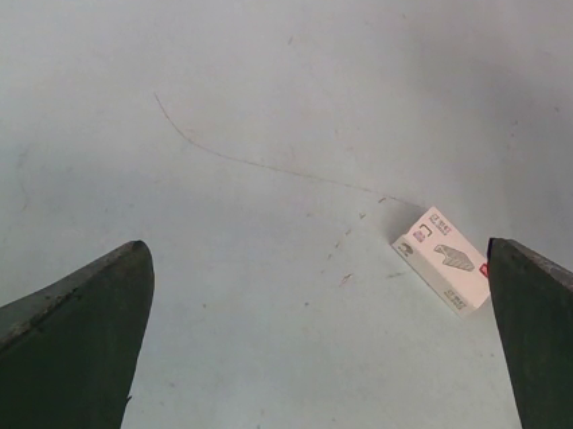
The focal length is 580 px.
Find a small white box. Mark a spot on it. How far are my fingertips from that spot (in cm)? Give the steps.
Where the fingertips would meet: at (319, 255), depth ~ 14.9 cm
Small white box: at (447, 261), depth ~ 30.5 cm
Ahead = object depth - fingertip depth = 30.5 - 14.9 = 15.6 cm
Right of the fingertips ~ 6.5 cm
Down from the fingertips ~ 2.2 cm
Total distance = sqrt(ahead**2 + right**2 + down**2) = sqrt(15.6**2 + 6.5**2 + 2.2**2) = 17.0 cm
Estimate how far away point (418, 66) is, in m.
0.423
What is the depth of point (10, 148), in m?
0.262
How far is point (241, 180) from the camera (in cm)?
30.4
